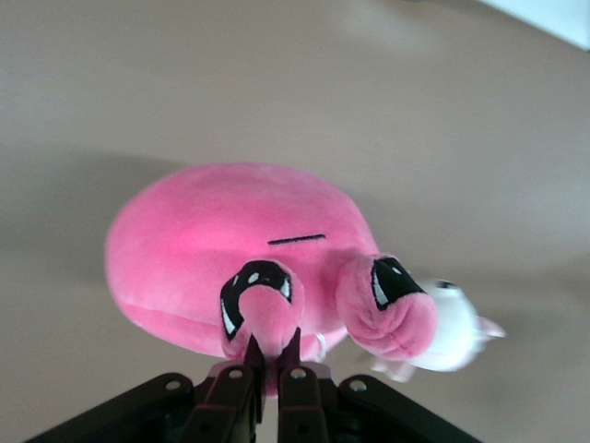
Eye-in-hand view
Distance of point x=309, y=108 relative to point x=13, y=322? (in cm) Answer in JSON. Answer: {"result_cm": 43.7}
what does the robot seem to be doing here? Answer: it looks like it's picking up or holding a pink plush toy with its gripper.
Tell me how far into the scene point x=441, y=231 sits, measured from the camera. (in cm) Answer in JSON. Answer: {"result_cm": 58.0}
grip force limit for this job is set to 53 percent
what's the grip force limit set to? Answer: 53 percent
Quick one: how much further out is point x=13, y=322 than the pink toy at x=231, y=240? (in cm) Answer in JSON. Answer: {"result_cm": 20.5}
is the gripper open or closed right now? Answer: it's mostly closed, with the fingertips close together on part of the pink plush.
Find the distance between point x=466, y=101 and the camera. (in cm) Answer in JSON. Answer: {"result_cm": 54.7}
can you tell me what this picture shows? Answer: a black gripper is at a pink plush toy with black and white embroidered details, with a smaller white plush beside it against a plain beige-grey surface.
